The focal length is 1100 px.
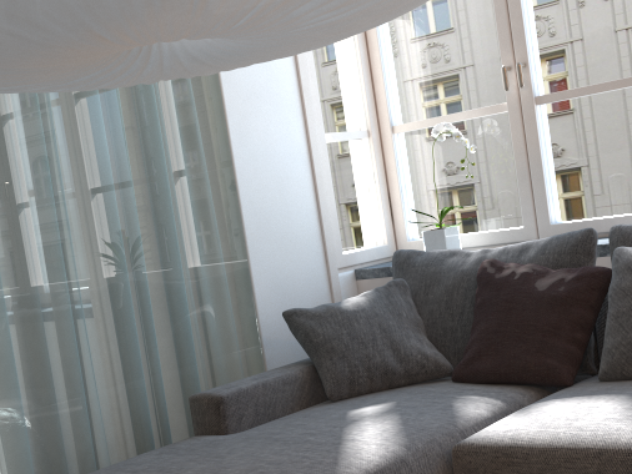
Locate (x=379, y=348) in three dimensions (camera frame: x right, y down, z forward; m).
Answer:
(0.22, 0.38, 3.77)

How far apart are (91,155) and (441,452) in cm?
152

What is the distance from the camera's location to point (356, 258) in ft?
15.3

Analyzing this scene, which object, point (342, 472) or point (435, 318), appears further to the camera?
point (435, 318)

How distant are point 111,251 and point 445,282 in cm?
118

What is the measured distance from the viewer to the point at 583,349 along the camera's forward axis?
3.48 metres

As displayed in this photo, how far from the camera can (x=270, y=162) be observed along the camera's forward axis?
431cm

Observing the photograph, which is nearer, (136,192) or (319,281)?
(136,192)

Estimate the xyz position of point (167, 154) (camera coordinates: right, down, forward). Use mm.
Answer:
(-521, -290, 3894)

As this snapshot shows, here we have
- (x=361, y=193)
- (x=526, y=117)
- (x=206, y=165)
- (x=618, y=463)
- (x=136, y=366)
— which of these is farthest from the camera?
(x=361, y=193)

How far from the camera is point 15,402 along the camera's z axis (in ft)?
10.8

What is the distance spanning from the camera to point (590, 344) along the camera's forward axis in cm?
362

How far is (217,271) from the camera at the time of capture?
4.03m

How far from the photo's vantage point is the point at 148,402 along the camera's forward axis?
3702 mm

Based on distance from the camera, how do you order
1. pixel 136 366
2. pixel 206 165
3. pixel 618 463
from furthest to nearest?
pixel 206 165, pixel 136 366, pixel 618 463

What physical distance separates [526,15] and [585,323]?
1953 cm

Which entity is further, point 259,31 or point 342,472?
point 342,472

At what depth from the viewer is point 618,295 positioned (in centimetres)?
340

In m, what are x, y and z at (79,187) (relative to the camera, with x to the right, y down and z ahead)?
(-0.77, -0.16, 3.58)

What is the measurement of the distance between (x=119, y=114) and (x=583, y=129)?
2429 inches

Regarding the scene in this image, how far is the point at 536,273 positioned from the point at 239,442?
1148 mm

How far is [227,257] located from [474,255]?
895mm

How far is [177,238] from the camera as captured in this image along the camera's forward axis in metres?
3.89
